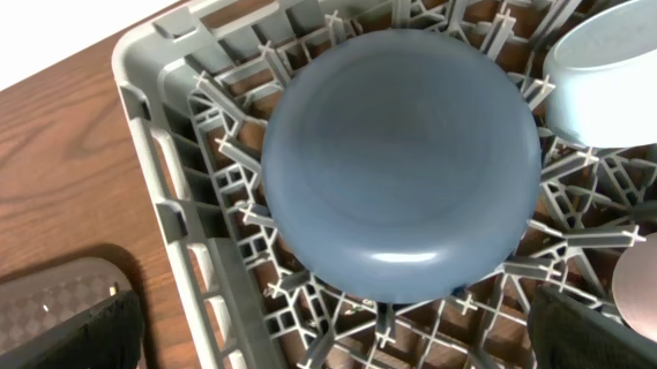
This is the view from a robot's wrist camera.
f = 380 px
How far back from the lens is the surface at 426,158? 22.2 centimeters
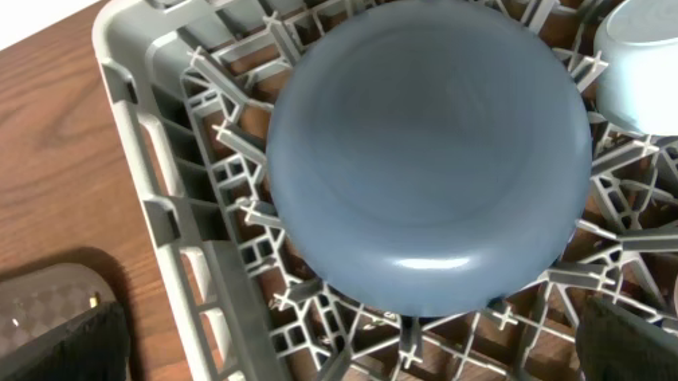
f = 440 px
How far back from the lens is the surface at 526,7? 31.7 centimeters
